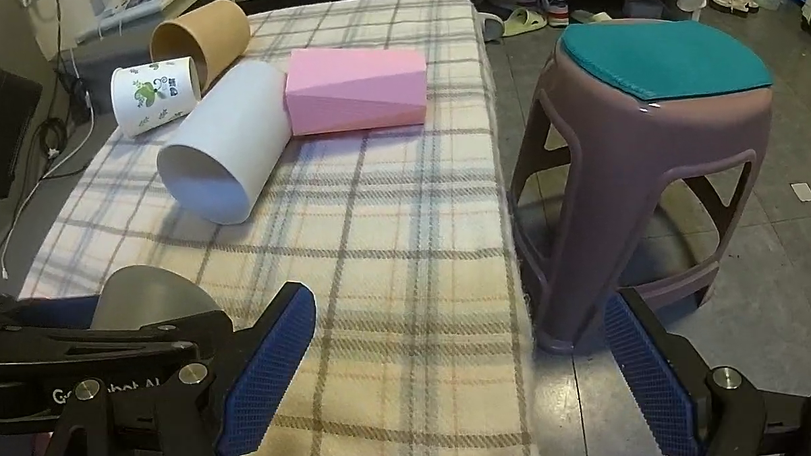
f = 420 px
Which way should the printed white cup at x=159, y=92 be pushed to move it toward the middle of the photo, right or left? right
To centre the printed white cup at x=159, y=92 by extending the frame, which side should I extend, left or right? left
